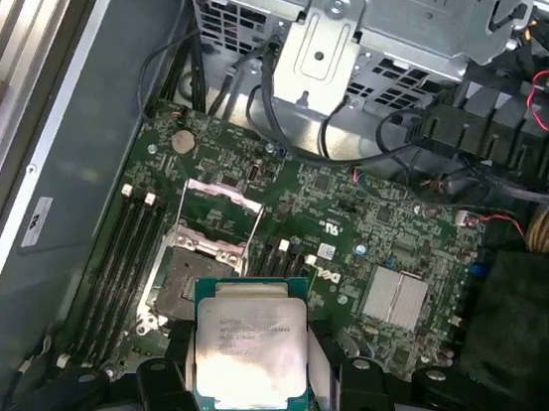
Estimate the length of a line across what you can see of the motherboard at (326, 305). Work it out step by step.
Actual size ≈ 30.9 cm
Opposite edges: (103, 224), (453, 351)
Apparent size = sqrt((453 - 103)^2 + (351 - 224)^2) = 372 px
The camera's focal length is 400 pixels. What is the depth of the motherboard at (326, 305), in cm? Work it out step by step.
Depth = focal length * actual size / apparent size = 400 * 30.9 / 372 = 33.2 cm
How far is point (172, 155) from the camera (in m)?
0.338
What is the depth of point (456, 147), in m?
0.261
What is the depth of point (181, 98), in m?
0.360
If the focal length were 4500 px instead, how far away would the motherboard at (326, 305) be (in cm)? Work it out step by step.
Depth = focal length * actual size / apparent size = 4500 * 30.9 / 372 = 373.8 cm
